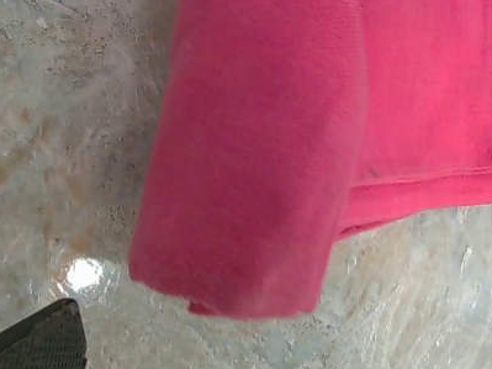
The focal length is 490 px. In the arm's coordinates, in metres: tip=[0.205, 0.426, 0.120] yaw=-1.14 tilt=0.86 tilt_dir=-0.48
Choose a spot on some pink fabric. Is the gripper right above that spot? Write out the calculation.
Pink fabric: at (339, 105)
Going straight down, the gripper lands at: (167, 271)
Gap right in the image: about 0.037 m
Gap up in the image: about 0.049 m
Image right, in the arm's axes = (cos(yaw), sin(yaw)) = (cos(-1.14), sin(-1.14)) = (0.418, -0.909)
Image up, in the arm's axes = (-sin(yaw), cos(yaw)) = (0.909, 0.418)
Move = gap right * image right + gap up * image up = 0.037 * (0.418, -0.909) + 0.049 * (0.909, 0.418) = (0.060, -0.013) m
Goal = tip + move = (0.205, 0.426) + (0.060, -0.013) = (0.265, 0.413) m
Length of the move = sqrt(0.060^2 + (-0.013)^2) = 0.061 m
Lined up (within 0.02 m)? 0.061 >= 0.02, so no
